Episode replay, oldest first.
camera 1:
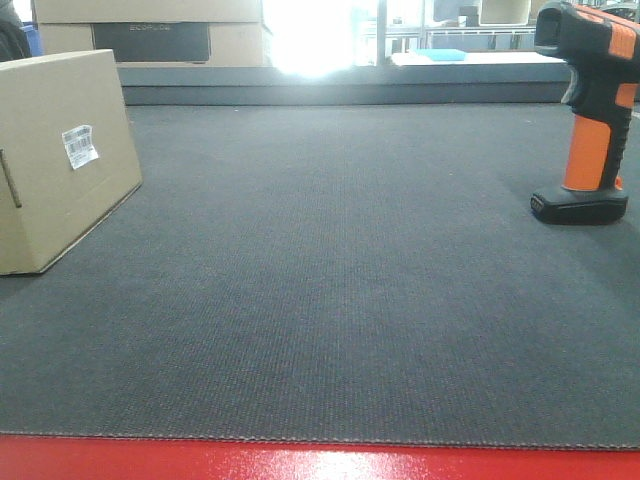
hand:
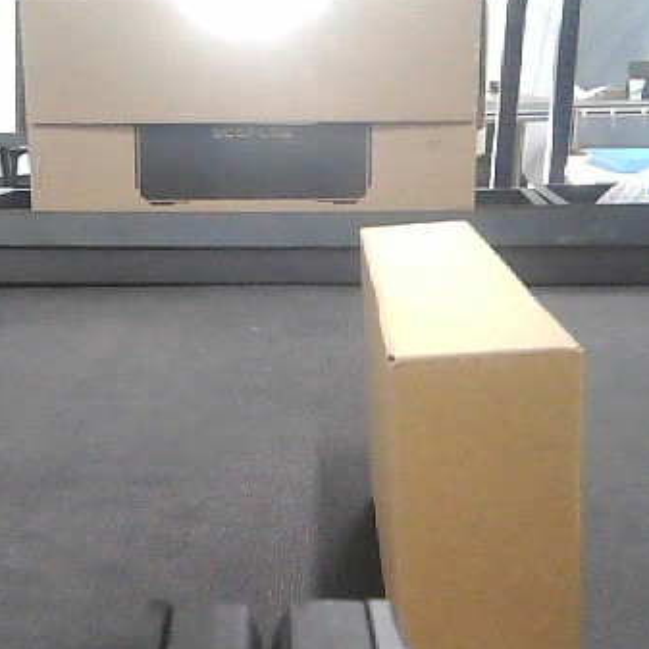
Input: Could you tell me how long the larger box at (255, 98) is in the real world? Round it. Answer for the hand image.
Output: 47 centimeters
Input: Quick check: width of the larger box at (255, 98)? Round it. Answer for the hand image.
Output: 18 centimeters
